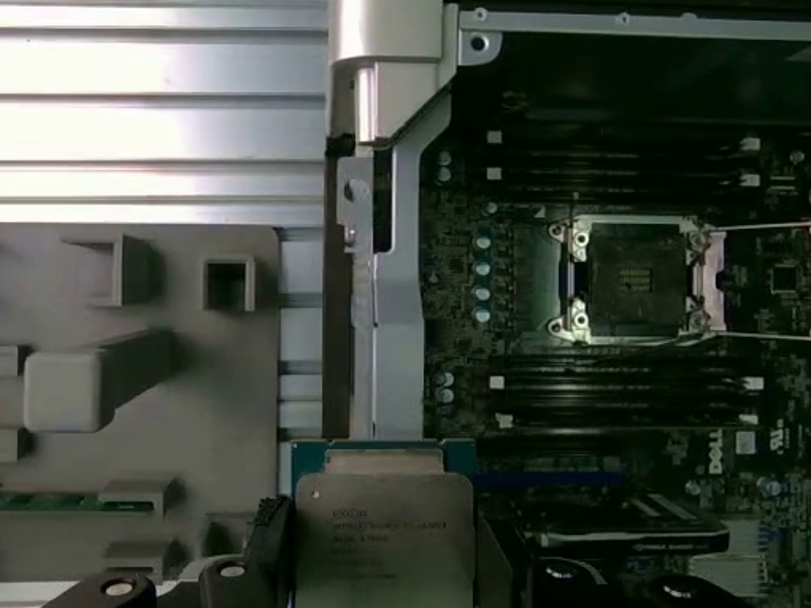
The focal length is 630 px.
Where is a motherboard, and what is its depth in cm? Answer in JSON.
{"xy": [586, 354], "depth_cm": 36.2}
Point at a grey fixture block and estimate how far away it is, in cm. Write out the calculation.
Position in the image: (73, 388)
Edges: (92, 345), (108, 423)
Size in pixels = √((108 − 92)² + (423 − 345)²) = 80 px
Physical size ≈ 3.0 cm
Depth = focal length × physical size ÷ size in pixels = 630 × 3.0 ÷ 80 = 23.6 cm
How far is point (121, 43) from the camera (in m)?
0.374
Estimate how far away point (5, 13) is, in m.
0.371
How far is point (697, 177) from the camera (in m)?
0.365
